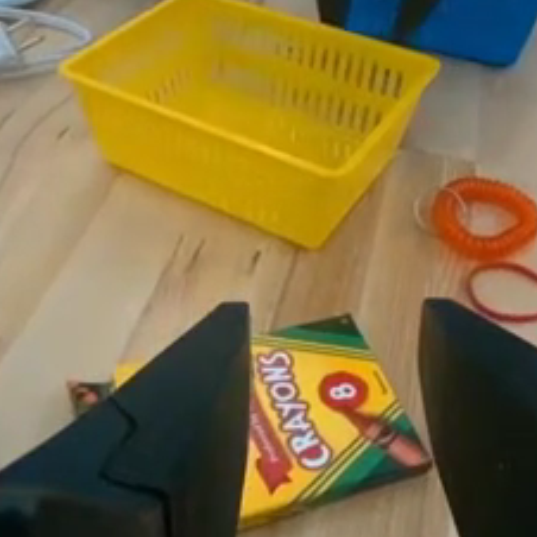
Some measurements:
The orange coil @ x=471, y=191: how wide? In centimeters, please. 5.0 cm.
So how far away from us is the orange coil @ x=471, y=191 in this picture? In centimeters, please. 38.6 cm.
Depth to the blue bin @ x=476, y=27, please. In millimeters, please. 478 mm.
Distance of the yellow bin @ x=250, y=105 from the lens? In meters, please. 0.439 m.
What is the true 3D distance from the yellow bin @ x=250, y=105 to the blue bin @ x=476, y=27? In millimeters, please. 154 mm.
